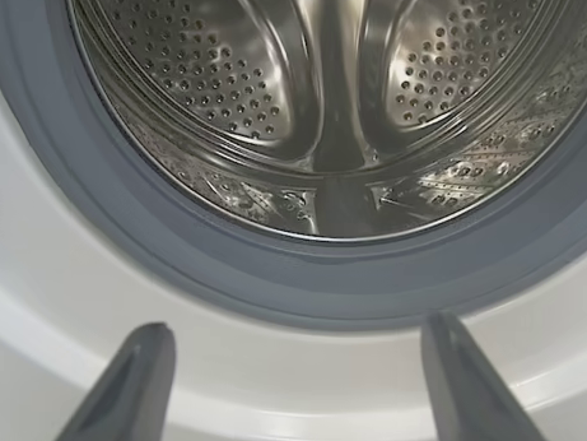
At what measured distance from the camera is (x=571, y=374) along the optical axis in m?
0.370

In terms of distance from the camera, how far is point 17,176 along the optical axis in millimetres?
284

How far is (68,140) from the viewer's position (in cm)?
27.7

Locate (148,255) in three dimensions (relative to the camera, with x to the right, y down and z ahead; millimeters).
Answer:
(-71, 17, 316)

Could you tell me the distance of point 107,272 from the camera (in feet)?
1.054

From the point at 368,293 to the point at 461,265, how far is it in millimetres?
54

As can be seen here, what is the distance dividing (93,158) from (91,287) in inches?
2.95

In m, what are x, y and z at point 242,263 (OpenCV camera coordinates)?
(-0.027, 0.023, 0.339)

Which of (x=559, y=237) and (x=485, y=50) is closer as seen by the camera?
(x=559, y=237)

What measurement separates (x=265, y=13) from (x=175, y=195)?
0.936ft

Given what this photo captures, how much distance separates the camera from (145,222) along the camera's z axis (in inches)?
12.14

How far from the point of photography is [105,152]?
290 mm

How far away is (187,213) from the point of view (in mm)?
331

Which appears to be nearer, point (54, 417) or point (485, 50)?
point (54, 417)

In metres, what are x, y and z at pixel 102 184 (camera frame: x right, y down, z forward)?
(-0.087, -0.017, 0.293)

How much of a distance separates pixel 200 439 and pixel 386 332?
126 mm

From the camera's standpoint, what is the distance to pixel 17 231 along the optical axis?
11.90 inches

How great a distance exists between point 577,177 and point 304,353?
177 mm

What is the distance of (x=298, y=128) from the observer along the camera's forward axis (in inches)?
23.77

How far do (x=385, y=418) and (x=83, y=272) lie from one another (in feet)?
0.665
